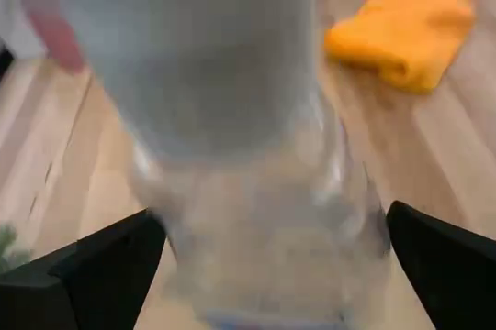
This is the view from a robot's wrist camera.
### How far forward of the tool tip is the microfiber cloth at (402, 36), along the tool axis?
9.5 in

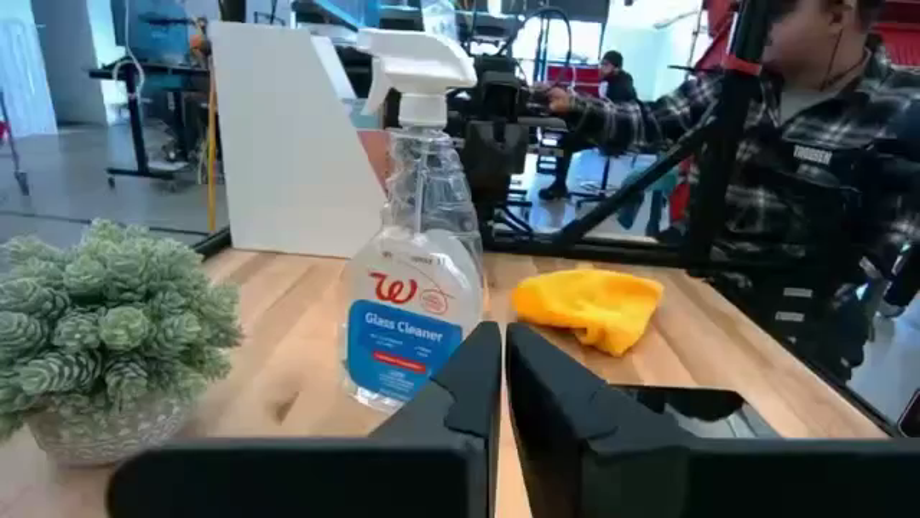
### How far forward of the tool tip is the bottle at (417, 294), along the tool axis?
8.2 in

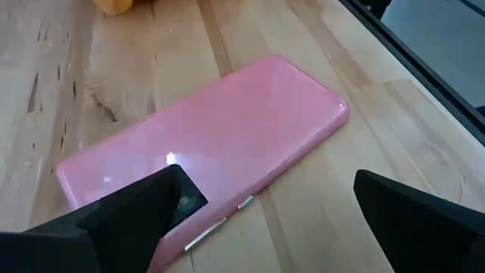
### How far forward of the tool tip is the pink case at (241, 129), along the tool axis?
1.1 in

